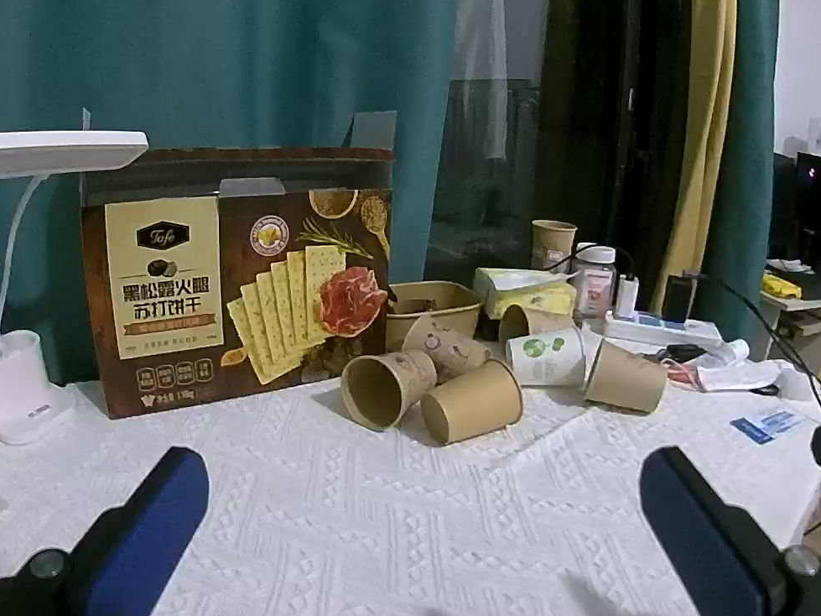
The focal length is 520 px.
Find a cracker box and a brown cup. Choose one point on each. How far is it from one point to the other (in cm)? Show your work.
Cracker box: pixel (234, 272), depth: about 47.6 cm
Brown cup: pixel (480, 401), depth: about 46.3 cm
Offset across the image: about 26.3 cm
Depth offset = 47.6 - 46.3 = 1.3 cm
Straight-line distance = sqrt(offset across the image^2 + depth offset^2) = sqrt(26.3^2 + 1.3^2) = 26.3 cm
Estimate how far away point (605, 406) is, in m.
0.550
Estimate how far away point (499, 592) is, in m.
0.302
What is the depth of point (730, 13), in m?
0.910
